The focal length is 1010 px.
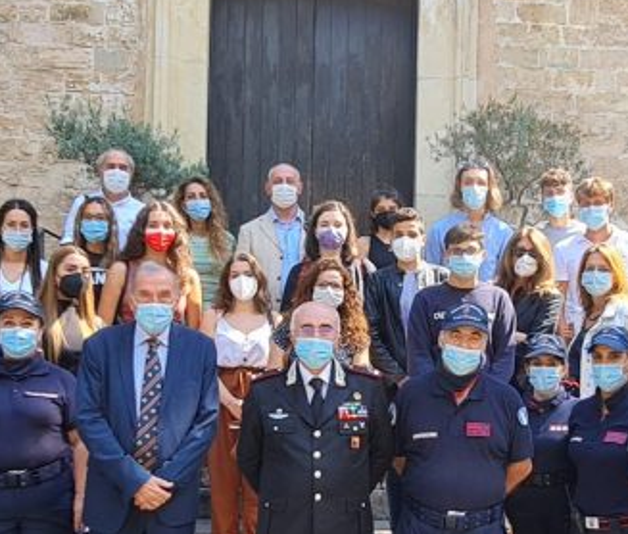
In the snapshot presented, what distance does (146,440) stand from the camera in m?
4.09

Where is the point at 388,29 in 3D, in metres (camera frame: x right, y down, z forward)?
(0.64, -2.03, 9.02)

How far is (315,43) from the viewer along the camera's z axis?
895 centimetres

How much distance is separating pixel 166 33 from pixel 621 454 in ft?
18.3

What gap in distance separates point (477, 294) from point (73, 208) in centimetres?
244

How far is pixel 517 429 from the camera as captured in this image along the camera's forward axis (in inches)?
165

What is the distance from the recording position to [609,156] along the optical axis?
8.76 m

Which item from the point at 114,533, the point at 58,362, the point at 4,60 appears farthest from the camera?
the point at 4,60

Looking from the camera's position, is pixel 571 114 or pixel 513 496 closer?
pixel 513 496

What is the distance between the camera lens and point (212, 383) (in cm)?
427

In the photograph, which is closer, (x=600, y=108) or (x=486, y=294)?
(x=486, y=294)

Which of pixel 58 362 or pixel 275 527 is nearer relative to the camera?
pixel 275 527

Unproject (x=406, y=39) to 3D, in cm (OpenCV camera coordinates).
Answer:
(79, -195, 901)

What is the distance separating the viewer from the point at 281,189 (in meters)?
6.31

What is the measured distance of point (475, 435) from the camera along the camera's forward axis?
162 inches

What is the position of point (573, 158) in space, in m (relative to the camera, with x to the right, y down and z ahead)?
(1.94, -0.80, 7.82)

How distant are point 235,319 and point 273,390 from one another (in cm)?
118

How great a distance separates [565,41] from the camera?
8.80 meters

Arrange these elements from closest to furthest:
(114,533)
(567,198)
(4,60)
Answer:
(114,533) < (567,198) < (4,60)

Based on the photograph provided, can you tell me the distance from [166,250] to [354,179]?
3940 mm

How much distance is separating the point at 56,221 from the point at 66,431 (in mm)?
4250

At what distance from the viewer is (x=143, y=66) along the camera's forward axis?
27.5 ft

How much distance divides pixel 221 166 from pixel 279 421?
4.91 meters
